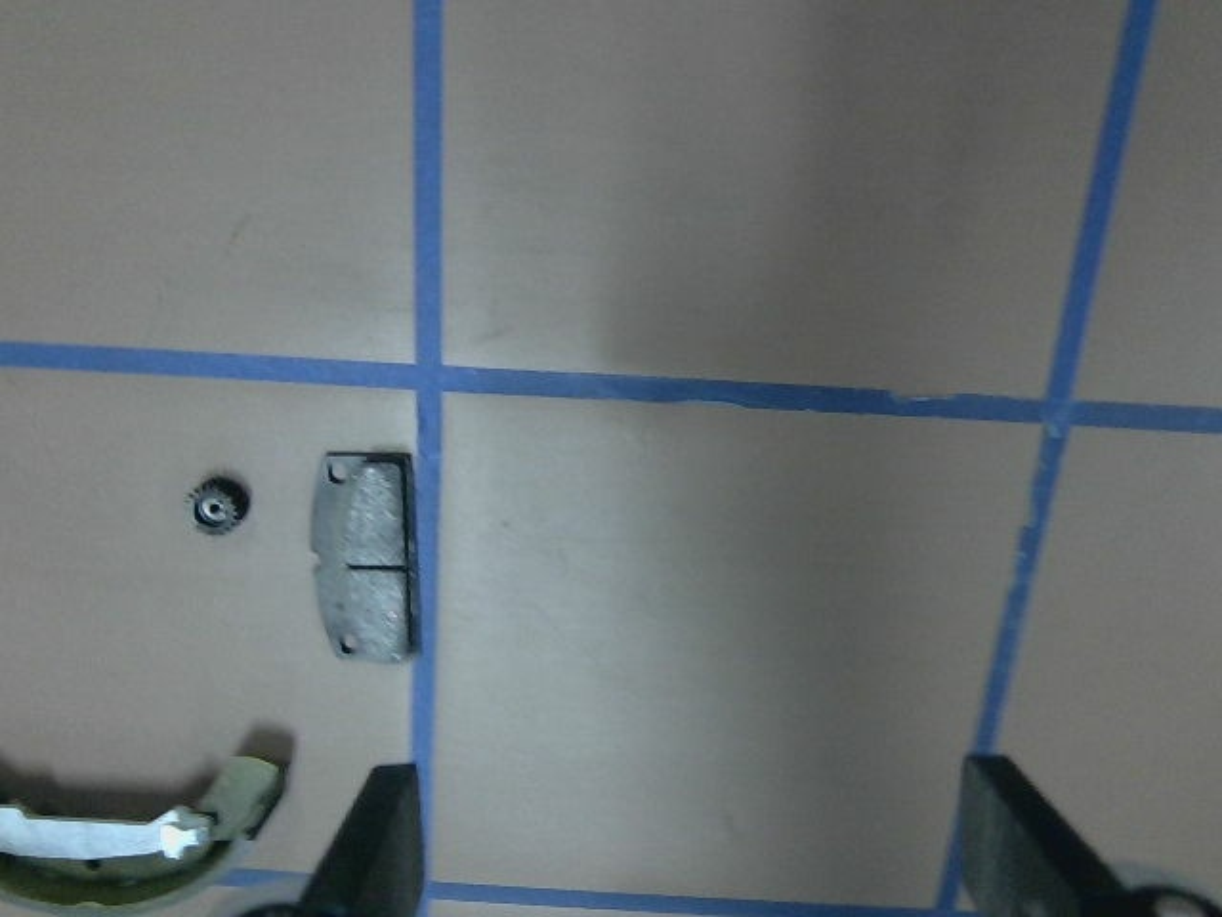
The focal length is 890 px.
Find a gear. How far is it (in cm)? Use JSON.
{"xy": [218, 505], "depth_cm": 42.0}
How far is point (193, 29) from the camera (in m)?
0.381
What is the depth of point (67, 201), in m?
0.397
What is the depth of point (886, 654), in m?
0.436
